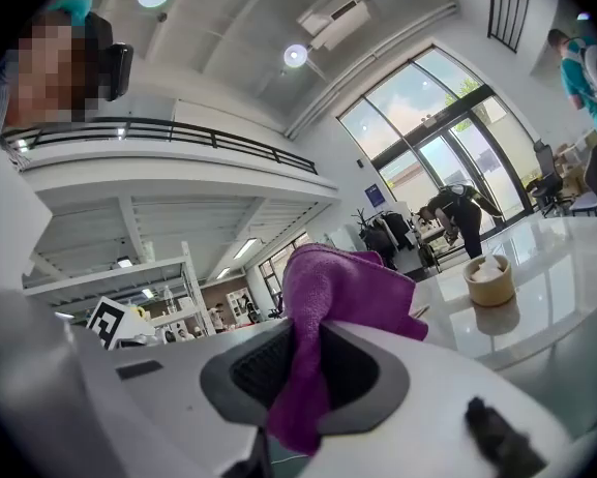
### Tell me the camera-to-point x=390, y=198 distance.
2.99 m

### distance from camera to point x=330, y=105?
3.55 m

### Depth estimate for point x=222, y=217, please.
2.89 m

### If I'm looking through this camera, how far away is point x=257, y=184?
2.07 m

